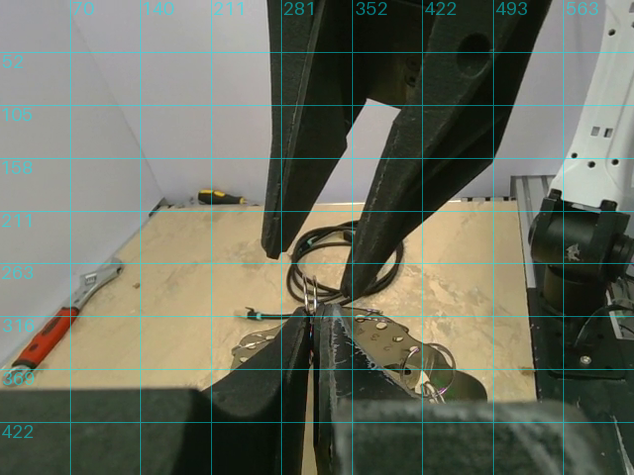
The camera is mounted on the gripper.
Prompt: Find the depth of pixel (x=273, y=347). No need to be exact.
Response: approximately 108 mm

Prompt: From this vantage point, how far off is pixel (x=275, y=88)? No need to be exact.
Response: approximately 125 mm

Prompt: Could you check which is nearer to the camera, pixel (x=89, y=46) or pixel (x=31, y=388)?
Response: pixel (x=31, y=388)

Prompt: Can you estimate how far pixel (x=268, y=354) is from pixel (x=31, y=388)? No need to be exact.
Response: approximately 627 mm

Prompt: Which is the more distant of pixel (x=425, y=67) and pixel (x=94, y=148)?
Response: pixel (x=94, y=148)

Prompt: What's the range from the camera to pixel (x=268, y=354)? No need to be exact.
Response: approximately 102 mm

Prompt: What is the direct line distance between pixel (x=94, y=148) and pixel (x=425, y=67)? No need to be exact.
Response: approximately 844 mm

